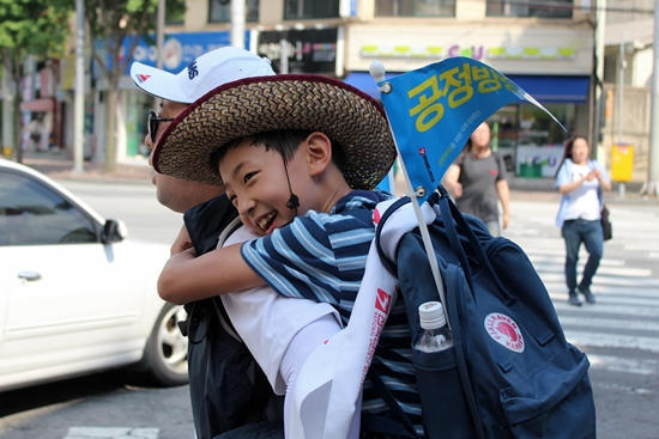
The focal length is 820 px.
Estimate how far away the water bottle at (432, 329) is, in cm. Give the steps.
Opposite edges: (433, 301), (433, 352)
True span ≈ 8.6 cm
Apparent span = 352 − 301 = 51 px
Depth = focal length × true span / apparent span = 820 × 8.6 / 51 = 138.3 cm
